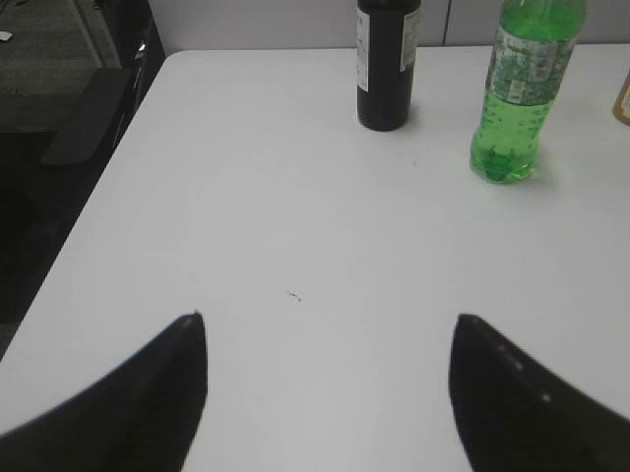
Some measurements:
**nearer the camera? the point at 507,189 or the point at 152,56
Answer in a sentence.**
Of the point at 507,189 and the point at 152,56, the one in front from the camera's view is the point at 507,189.

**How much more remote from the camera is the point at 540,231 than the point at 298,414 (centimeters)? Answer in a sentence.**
The difference in camera distance, the point at 540,231 minus the point at 298,414, is 10.4 cm.

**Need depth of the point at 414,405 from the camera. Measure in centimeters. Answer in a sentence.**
Along the camera's viewing axis, the point at 414,405 is 32.5 cm out.

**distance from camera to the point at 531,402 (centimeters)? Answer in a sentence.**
The distance from the camera to the point at 531,402 is 8.0 cm.

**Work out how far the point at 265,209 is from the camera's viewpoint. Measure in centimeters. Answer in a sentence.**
The estimated depth of the point at 265,209 from the camera is 44.8 cm.

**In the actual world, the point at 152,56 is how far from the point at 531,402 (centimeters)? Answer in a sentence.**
distance from the point at 152,56 to the point at 531,402 is roughly 69.3 cm

